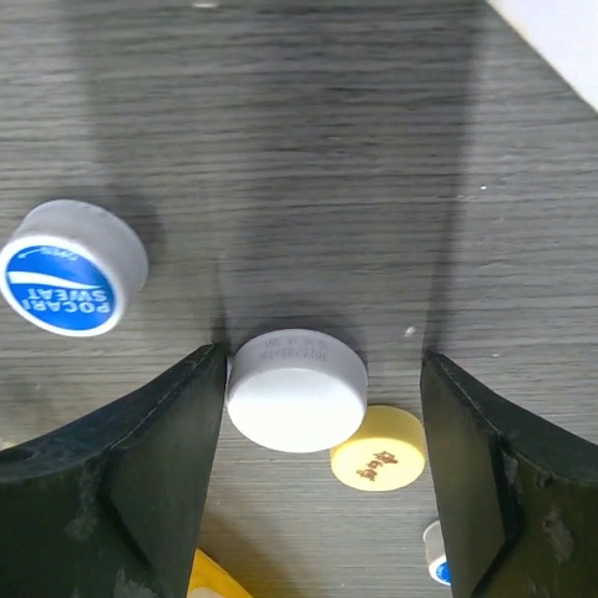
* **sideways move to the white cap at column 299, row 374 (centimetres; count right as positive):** -0.5
